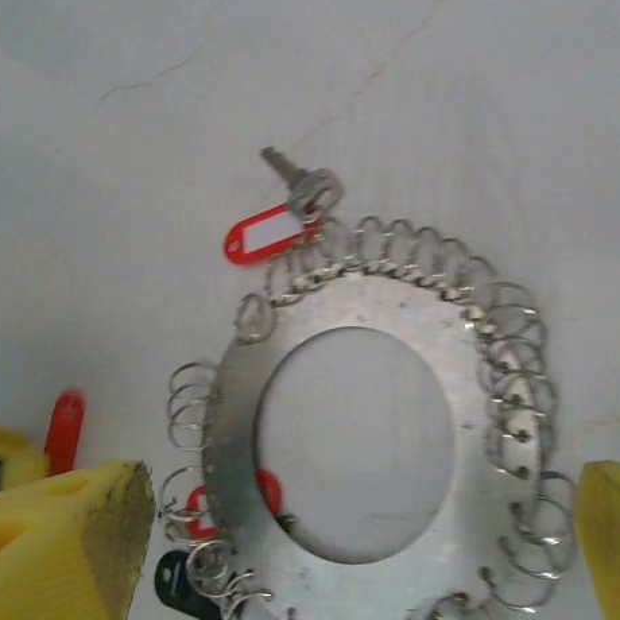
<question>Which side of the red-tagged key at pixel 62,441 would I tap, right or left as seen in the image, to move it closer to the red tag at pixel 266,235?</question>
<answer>Left</answer>
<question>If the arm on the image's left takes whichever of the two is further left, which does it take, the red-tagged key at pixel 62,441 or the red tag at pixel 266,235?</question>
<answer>The red-tagged key</answer>
